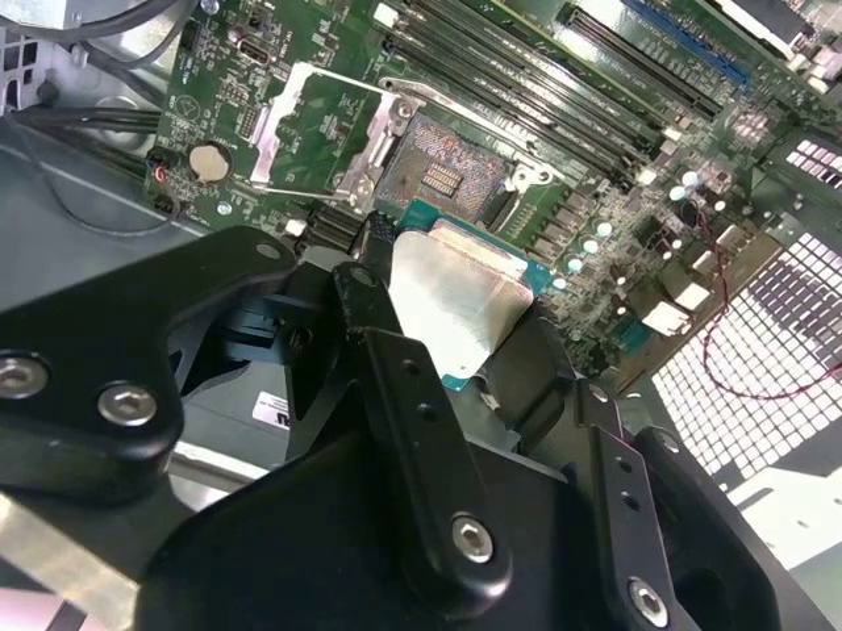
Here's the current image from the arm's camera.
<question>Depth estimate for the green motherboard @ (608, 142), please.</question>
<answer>26.7 centimeters.</answer>
